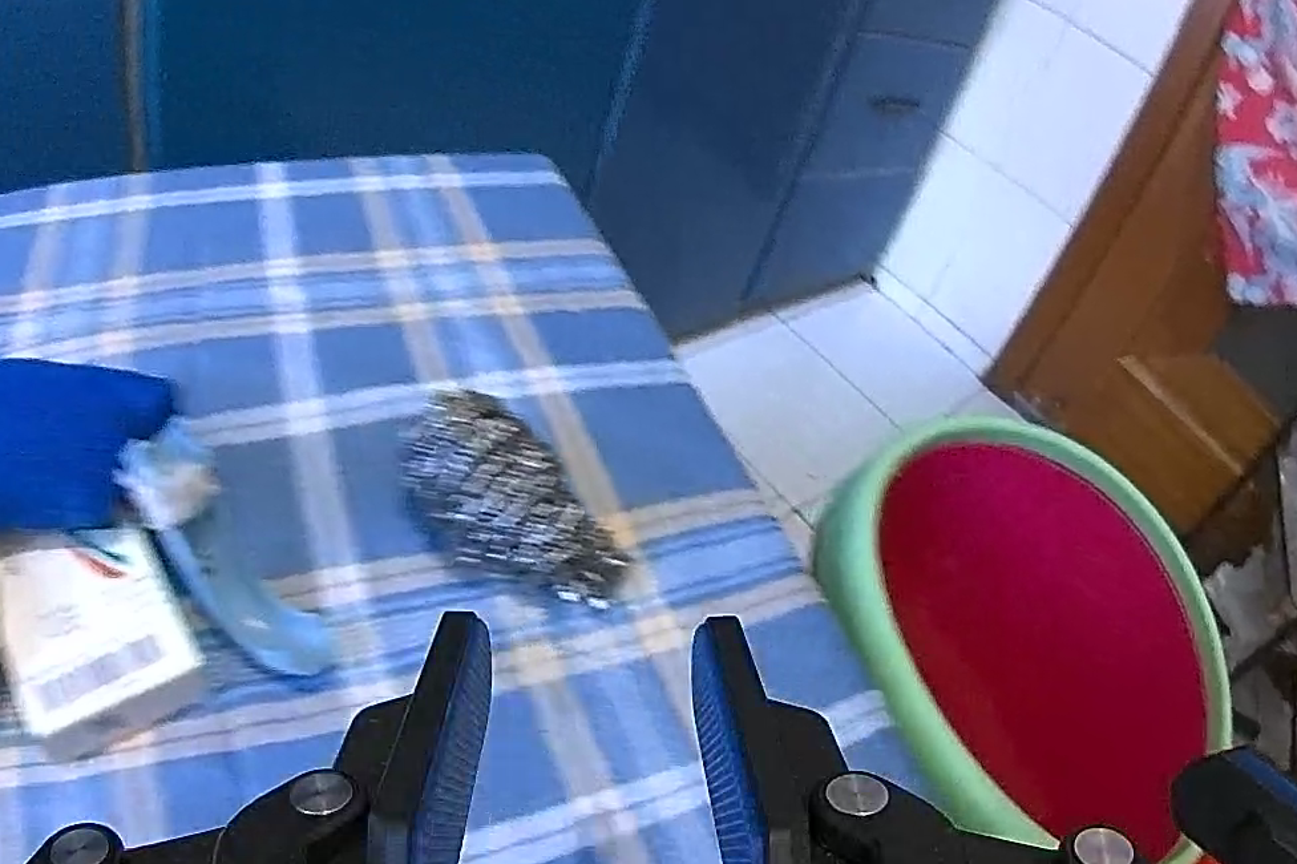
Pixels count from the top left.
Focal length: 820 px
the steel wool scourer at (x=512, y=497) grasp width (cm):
4
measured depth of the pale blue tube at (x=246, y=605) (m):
0.20
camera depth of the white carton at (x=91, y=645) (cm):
17
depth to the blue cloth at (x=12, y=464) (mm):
169
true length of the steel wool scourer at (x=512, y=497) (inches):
3
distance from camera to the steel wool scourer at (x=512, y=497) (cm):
22
